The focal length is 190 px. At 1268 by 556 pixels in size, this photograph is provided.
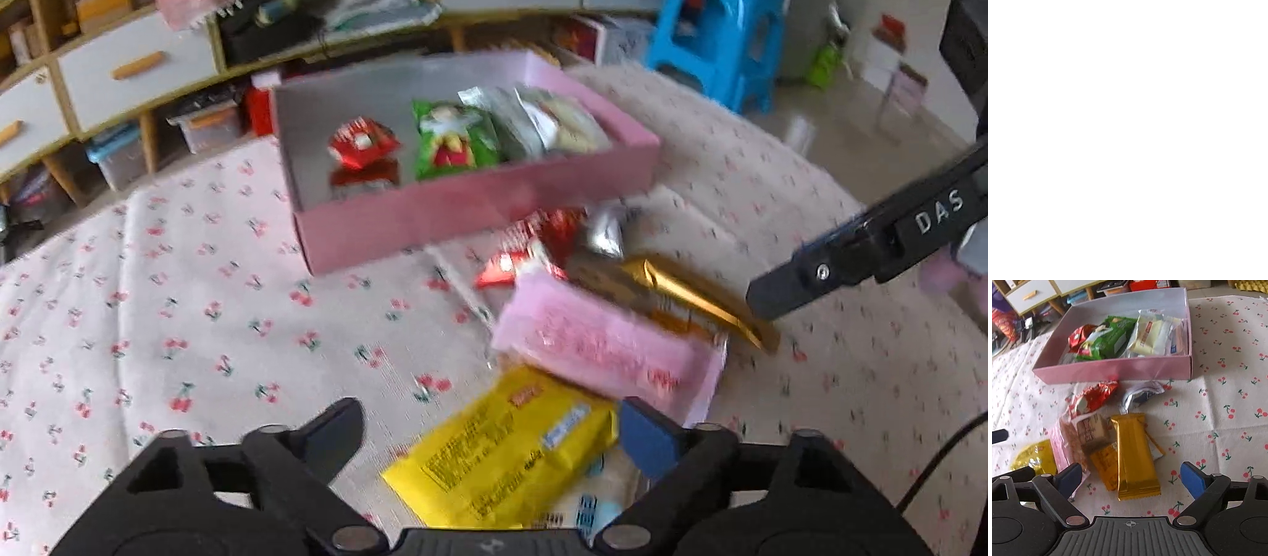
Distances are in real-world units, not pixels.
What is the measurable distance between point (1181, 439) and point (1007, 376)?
1.442ft

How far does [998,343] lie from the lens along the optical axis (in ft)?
4.336

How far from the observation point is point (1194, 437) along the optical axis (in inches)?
8.01

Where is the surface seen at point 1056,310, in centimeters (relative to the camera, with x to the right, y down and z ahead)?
(-51.7, -75.2, 109.6)

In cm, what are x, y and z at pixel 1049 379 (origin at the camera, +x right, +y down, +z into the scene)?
(-13.8, -6.6, 29.8)

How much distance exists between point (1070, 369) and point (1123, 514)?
209 millimetres

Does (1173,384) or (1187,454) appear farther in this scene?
(1173,384)

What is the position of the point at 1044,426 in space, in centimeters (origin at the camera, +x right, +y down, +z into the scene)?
(-13.3, 1.3, 27.4)

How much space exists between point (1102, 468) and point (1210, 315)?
317 millimetres

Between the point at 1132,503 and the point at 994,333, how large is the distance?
186.7 cm

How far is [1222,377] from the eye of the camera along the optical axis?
0.227 m

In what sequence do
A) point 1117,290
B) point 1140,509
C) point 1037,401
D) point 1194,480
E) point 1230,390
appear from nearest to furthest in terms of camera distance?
1. point 1194,480
2. point 1140,509
3. point 1230,390
4. point 1037,401
5. point 1117,290

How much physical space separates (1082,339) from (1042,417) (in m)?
0.147

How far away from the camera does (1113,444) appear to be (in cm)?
21.7

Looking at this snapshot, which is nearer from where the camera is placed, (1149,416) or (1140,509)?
(1140,509)

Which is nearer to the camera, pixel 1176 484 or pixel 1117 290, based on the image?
pixel 1176 484

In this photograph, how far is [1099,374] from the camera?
0.870ft

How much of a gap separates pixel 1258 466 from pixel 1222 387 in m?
0.108

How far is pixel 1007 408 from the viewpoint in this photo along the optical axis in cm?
33.6

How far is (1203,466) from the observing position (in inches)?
7.32

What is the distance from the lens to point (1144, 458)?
0.617 ft

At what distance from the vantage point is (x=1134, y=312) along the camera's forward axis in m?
0.348

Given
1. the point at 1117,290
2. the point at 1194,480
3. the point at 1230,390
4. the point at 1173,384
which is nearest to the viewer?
the point at 1194,480
